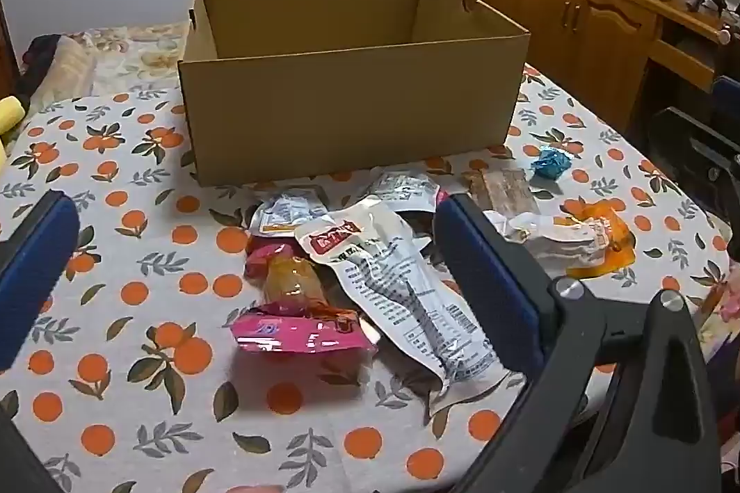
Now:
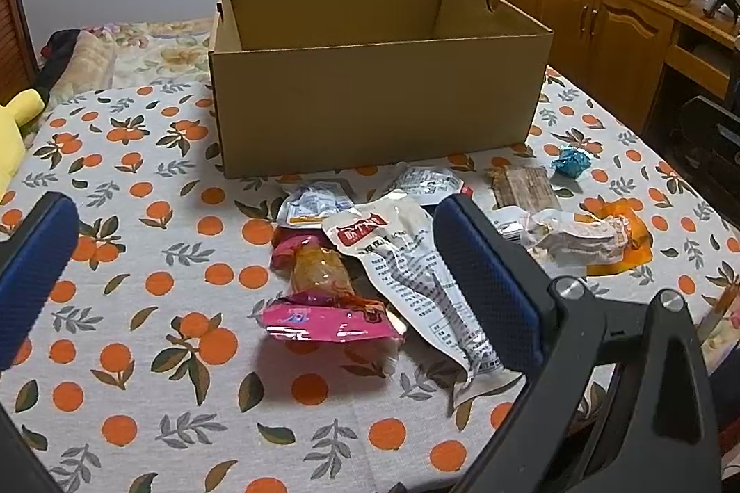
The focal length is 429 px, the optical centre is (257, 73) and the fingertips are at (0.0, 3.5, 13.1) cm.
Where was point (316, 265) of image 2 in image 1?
[287, 274]
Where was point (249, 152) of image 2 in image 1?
[221, 161]
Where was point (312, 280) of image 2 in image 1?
[283, 290]
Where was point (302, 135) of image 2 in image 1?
[274, 143]
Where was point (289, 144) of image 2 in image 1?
[263, 152]
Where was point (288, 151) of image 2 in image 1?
[261, 158]
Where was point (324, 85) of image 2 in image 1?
[294, 92]
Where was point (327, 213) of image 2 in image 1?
[300, 221]
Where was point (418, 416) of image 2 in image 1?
[394, 425]
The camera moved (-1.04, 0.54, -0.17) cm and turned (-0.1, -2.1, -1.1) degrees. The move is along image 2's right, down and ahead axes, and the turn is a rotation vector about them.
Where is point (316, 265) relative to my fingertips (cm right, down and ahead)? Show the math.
In image 1: (287, 274)
Lens distortion: too large to triangulate
Estimated depth ≈ 23.2 cm
Right of the camera ≈ 3.4 cm
Down from the camera ≈ 11.3 cm
Offset = (right, down, depth) − fingertips = (3.4, 11.3, 23.2) − (0.0, 3.5, 13.1) = (3.4, 7.8, 10.1) cm
Between the fingers? no
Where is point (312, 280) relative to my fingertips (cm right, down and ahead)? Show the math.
In image 1: (283, 290)
Lens distortion: too large to triangulate
Estimated depth ≈ 22.2 cm
Right of the camera ≈ 3.1 cm
Down from the camera ≈ 11.8 cm
Offset = (right, down, depth) − fingertips = (3.1, 11.8, 22.2) − (0.0, 3.5, 13.1) = (3.1, 8.3, 9.1) cm
Between the fingers? no
